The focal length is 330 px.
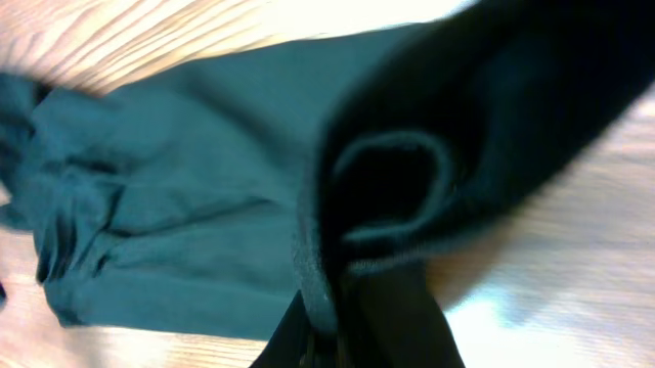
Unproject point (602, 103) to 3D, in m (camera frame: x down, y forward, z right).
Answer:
(-0.036, 0.151, 0.128)

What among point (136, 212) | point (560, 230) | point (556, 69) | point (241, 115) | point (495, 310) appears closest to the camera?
point (556, 69)

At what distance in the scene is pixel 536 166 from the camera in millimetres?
169

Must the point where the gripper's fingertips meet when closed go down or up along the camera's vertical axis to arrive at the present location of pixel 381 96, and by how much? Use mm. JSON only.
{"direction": "up", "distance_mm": 82}

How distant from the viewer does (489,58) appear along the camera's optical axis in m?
0.163

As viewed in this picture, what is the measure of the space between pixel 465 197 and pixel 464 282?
0.058m

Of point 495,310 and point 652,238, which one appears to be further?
point 495,310

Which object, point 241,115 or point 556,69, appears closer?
point 556,69

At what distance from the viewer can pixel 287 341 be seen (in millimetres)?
62

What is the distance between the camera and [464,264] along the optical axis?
0.662 ft

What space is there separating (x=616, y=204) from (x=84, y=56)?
1.321 ft

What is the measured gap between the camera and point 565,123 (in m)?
0.159

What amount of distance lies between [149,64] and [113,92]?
5.2 centimetres

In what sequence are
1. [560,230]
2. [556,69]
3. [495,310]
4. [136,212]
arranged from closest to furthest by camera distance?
1. [556,69]
2. [560,230]
3. [495,310]
4. [136,212]

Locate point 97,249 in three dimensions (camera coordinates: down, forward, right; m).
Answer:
(0.069, 0.336, -0.231)

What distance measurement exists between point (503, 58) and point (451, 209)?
8.2 cm

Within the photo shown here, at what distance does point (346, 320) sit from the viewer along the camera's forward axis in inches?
2.76

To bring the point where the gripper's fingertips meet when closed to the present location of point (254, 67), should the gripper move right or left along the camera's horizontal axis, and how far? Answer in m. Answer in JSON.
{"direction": "left", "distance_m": 0.047}

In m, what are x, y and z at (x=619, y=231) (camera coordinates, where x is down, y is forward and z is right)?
(0.025, 0.164, 0.147)

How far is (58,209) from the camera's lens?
33.3 cm

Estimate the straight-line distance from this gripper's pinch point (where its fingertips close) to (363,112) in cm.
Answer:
12.1

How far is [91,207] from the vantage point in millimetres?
321

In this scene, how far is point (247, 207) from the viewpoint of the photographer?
254 mm

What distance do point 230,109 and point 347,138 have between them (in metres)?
0.094

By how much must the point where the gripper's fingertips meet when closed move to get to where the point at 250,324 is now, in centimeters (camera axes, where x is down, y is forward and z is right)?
(8.8, 19.1, -6.4)

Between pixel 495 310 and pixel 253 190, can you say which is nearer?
pixel 495 310

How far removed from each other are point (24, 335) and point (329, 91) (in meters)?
0.687
